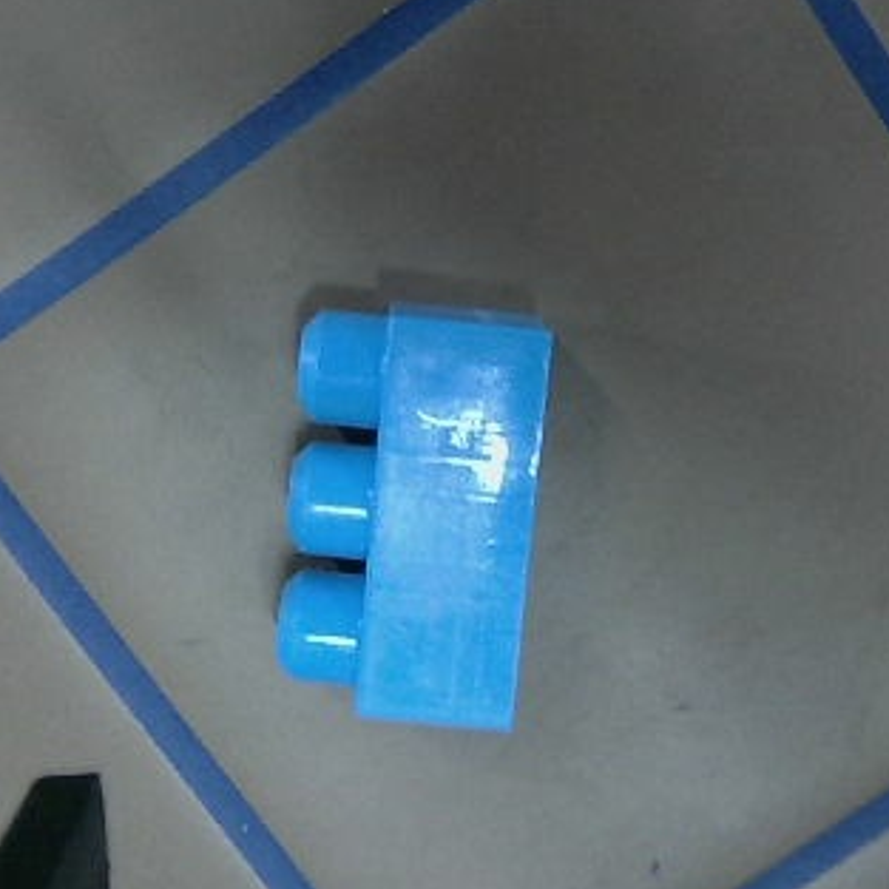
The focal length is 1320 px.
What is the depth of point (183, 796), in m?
0.341
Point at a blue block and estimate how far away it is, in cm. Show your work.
Location: (427, 506)
Opposite edges: (391, 720), (430, 310)
Span in pixels = √((430 - 391)² + (720 - 310)²) = 412 px
Physical span ≈ 9.7 cm
Depth = focal length · physical span / span in pixels = 1320 · 9.7 / 412 = 31.1 cm
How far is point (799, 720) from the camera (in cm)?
34.2
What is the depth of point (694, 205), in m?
0.325
